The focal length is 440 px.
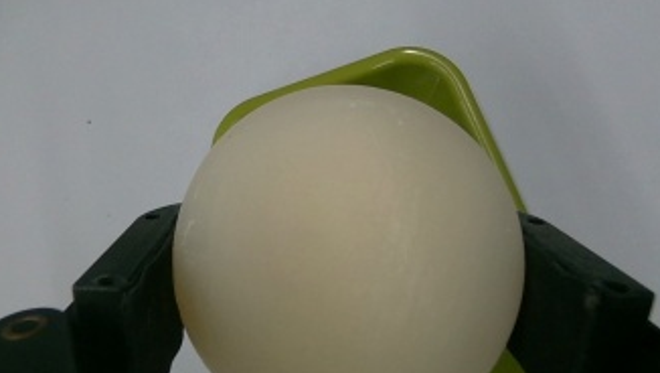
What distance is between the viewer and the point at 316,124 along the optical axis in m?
0.074

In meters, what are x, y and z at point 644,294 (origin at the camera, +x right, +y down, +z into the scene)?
(0.046, 0.016, 0.068)

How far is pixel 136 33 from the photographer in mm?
207

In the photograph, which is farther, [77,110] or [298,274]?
[77,110]

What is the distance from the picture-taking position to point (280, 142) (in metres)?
0.074

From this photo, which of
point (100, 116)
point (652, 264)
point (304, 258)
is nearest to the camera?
point (304, 258)

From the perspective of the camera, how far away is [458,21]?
0.662 feet

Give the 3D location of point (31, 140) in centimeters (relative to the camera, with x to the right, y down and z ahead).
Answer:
(-14.0, -2.2, 19.5)

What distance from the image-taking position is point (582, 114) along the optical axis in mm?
189

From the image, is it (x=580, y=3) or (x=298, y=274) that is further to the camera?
(x=580, y=3)

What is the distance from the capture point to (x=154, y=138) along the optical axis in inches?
7.60

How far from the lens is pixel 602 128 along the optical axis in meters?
0.187

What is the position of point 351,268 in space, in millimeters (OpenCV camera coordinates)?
(3, 13, 70)

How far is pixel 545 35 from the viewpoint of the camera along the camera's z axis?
0.651 feet

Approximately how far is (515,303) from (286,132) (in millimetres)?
52

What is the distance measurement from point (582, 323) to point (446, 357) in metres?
0.021

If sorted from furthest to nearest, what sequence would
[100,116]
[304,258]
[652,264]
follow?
[100,116]
[652,264]
[304,258]

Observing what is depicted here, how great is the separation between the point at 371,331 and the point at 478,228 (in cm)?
2.5

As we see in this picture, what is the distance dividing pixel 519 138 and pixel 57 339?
178mm

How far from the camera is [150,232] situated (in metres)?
0.080

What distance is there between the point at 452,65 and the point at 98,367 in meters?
0.138

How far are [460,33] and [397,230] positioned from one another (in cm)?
15.6
